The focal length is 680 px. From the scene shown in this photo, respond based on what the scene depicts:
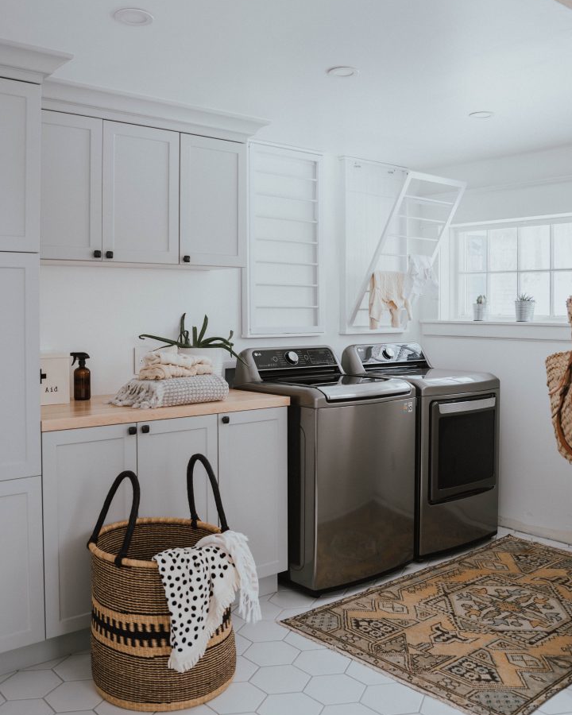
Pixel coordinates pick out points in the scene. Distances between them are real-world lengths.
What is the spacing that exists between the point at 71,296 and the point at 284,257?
134cm

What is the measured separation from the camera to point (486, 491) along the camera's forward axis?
3.91 meters

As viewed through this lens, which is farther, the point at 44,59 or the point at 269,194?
the point at 269,194

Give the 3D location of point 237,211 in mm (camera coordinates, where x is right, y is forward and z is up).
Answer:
(-241, 3348, 720)

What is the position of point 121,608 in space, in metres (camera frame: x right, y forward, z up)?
(-0.54, 2.27, -0.83)

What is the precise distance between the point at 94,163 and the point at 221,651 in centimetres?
200

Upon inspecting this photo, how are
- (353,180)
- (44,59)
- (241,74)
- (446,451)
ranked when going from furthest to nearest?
(353,180), (446,451), (241,74), (44,59)

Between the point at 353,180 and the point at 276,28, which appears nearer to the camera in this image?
the point at 276,28

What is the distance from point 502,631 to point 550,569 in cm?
81

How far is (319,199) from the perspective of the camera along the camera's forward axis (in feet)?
13.7

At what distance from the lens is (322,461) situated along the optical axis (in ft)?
10.2

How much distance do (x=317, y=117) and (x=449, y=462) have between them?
6.37 ft

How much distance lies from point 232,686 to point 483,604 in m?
1.27

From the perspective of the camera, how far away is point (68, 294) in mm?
3180

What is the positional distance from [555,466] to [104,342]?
8.65 feet

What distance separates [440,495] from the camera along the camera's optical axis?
11.9 ft

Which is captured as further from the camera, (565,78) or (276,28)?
(565,78)

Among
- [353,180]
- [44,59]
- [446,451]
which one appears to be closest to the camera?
[44,59]

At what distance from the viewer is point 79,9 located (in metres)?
2.26

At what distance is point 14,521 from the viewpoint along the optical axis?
2398mm

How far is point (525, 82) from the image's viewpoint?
294 centimetres

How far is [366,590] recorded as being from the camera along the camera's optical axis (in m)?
3.25

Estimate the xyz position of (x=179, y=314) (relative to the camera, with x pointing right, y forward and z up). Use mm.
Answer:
(-557, 3571, 224)
